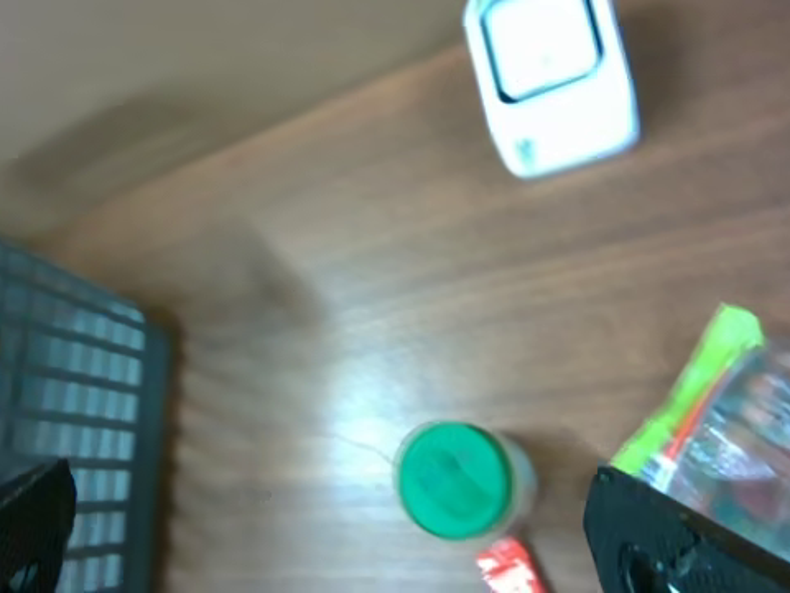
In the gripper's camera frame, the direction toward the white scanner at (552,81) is up.
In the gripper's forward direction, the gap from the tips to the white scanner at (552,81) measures 32.3 centimetres.
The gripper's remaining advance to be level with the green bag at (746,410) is 16.2 centimetres.
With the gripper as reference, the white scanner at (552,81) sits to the right.
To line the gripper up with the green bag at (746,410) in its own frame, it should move 22.3 centimetres right and 10.4 centimetres down.
